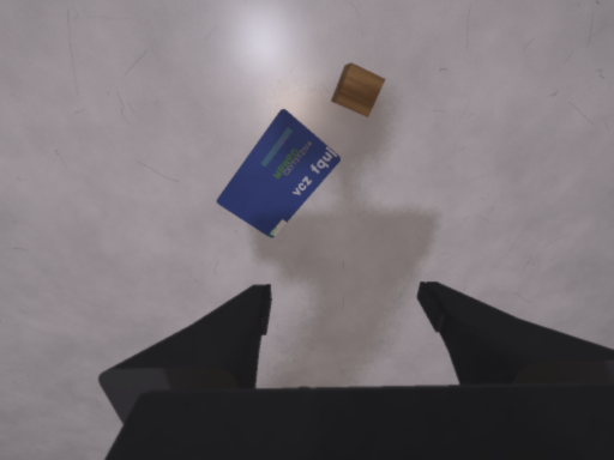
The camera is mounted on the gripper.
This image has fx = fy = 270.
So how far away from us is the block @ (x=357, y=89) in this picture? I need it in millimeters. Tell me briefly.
The block @ (x=357, y=89) lies at roughly 153 mm from the camera.
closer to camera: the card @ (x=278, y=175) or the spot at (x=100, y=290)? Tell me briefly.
Of the card @ (x=278, y=175) and the spot at (x=100, y=290), the camera is closer to the card @ (x=278, y=175).
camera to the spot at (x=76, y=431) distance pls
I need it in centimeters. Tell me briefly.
Along the camera's viewing axis, the spot at (x=76, y=431) is 34.9 cm out.
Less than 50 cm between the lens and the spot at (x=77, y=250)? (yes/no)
yes
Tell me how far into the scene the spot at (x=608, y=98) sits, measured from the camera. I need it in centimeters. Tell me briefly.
The spot at (x=608, y=98) has a depth from the camera of 18.3 cm.
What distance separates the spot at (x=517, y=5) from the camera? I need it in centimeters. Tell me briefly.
The distance from the camera to the spot at (x=517, y=5) is 15.6 cm.
